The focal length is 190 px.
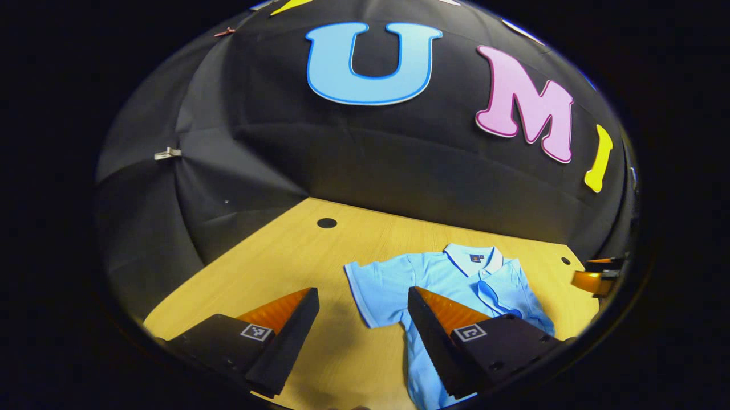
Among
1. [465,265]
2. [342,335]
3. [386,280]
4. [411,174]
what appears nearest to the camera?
[342,335]

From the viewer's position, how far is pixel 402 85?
297 millimetres

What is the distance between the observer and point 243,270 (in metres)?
0.260

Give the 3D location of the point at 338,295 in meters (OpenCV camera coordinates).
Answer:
(-0.042, 0.161, 0.262)

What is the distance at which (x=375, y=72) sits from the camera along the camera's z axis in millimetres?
291

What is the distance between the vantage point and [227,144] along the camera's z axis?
417 millimetres

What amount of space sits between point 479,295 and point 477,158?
33.5 cm

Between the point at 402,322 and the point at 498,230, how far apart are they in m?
0.448

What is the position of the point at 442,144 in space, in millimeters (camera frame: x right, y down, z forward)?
(173, -161, 355)

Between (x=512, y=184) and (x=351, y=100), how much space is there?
1.494 ft

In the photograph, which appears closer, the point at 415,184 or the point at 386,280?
the point at 386,280

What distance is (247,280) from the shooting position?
0.243m

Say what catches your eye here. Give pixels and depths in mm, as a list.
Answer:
- light blue short-sleeved polo shirt (433,278): 320 mm
- pale wooden tabletop (274,256): 317 mm

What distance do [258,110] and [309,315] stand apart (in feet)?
1.820

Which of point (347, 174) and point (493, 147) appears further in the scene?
point (347, 174)

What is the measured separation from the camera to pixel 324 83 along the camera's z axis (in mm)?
323

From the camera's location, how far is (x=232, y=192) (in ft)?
1.554

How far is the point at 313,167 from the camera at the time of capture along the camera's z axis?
0.481 meters
